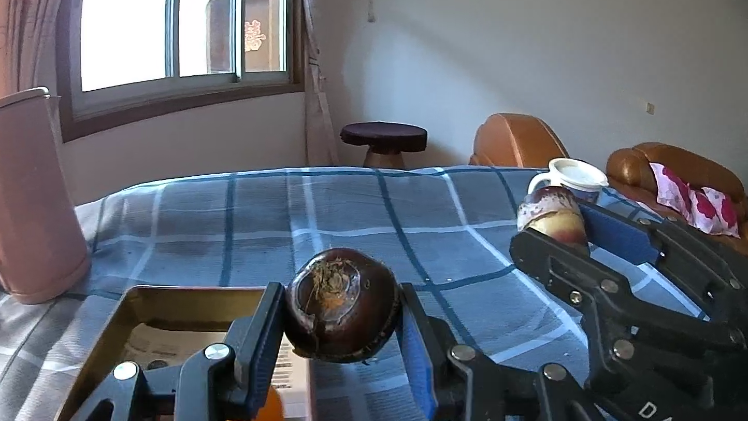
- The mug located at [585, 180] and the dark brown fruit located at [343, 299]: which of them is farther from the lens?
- The mug.
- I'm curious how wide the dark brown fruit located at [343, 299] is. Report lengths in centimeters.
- About 3.8 cm.
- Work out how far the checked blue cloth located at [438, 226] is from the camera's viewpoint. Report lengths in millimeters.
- About 408 mm.
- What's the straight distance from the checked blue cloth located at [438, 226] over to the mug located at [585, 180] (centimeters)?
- About 24.0 cm.
